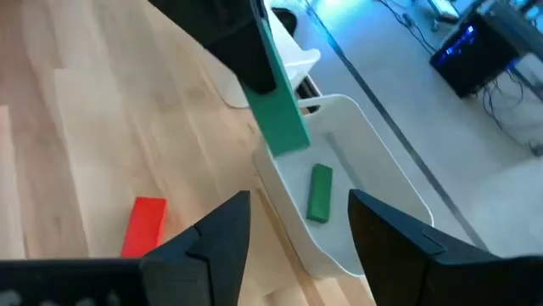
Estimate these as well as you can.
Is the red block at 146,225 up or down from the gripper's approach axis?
Down.
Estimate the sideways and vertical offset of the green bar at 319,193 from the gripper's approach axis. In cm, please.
Right: 4 centimetres, down: 11 centimetres.
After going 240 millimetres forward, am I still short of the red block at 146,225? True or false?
False.
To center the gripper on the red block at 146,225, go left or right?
Left.
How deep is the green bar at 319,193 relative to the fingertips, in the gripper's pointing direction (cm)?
21 centimetres.
